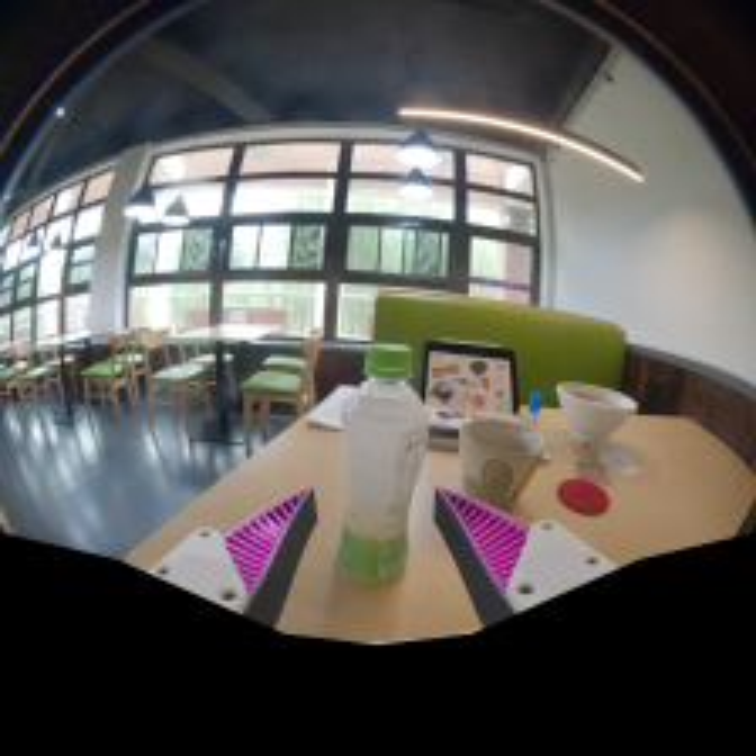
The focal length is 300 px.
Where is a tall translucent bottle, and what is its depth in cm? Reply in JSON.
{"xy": [383, 426], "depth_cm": 18.4}
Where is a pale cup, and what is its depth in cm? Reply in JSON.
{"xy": [497, 457], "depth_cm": 28.0}
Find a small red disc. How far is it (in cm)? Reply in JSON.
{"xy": [578, 494], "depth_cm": 31.7}
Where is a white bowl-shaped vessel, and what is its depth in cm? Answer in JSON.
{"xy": [595, 413], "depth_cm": 42.4}
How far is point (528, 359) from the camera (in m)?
1.21
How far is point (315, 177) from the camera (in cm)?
272.6
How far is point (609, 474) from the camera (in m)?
0.36
